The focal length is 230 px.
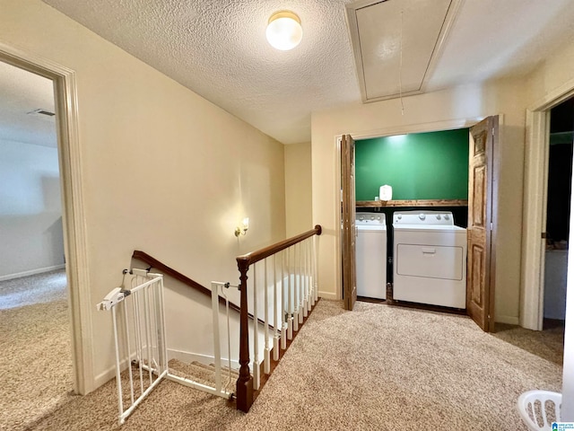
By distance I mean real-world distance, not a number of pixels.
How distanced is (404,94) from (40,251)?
258 inches

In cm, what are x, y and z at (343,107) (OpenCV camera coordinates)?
(67, -130, 274)

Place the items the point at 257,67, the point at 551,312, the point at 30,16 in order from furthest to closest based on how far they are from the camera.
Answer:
the point at 551,312
the point at 257,67
the point at 30,16

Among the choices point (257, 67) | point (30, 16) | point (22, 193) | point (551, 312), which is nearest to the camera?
point (30, 16)

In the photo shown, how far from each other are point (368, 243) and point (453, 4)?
2.20 m

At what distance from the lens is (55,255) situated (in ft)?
14.9

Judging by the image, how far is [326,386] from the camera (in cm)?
150

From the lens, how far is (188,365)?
1937 mm

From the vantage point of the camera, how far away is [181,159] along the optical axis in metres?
2.21

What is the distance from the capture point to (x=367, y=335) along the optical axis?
2.10 meters

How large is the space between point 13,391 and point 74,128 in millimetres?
1736

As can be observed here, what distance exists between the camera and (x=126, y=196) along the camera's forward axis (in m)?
1.73

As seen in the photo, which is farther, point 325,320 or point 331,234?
point 331,234

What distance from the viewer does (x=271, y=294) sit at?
3814 millimetres

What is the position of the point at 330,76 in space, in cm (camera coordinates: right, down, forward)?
(40, -126, 208)

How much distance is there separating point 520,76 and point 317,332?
9.93 feet

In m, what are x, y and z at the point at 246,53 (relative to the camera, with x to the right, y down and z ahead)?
(-0.31, -1.24, 1.74)

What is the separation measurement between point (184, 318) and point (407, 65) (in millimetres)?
3058

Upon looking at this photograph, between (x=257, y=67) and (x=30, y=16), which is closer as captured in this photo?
(x=30, y=16)

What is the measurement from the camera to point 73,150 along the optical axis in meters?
1.42

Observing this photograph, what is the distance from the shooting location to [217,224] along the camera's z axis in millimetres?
2713

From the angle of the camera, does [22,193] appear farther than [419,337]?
Yes

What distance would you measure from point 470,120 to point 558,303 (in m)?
2.05
